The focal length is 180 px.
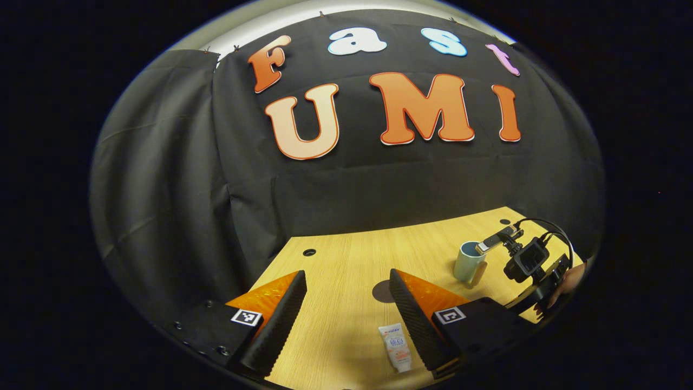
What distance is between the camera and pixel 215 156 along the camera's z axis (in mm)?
760

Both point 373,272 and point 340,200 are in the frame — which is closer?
point 373,272

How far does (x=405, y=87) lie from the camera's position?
0.560m

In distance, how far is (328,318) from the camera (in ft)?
1.092

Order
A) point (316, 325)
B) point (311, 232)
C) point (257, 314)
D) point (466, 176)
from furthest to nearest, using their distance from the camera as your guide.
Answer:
point (311, 232)
point (466, 176)
point (316, 325)
point (257, 314)

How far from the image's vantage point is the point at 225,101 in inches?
25.97

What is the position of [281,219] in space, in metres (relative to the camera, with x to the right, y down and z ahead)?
(-0.357, 0.130, 0.902)

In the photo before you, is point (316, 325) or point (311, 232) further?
point (311, 232)

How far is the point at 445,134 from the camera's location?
62.2cm

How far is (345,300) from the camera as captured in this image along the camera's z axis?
394mm

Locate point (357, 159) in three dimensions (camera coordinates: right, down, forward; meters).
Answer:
(0.048, -0.190, 0.729)

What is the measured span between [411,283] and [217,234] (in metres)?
1.043

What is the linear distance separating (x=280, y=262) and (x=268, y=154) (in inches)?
22.91

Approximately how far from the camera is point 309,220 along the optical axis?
88.3 cm

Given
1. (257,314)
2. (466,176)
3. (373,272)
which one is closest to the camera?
(257,314)

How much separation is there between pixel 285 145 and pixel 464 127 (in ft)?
2.761

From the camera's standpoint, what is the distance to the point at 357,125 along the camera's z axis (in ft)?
2.197

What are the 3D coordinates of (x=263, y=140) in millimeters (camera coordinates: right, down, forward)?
(-410, -329, 747)

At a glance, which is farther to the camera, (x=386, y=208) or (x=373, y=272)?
(x=386, y=208)

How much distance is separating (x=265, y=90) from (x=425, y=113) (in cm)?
77.1

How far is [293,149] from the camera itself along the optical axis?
0.749 meters

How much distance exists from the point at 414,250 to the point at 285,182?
2.210 feet

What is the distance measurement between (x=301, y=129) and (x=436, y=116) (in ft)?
1.968
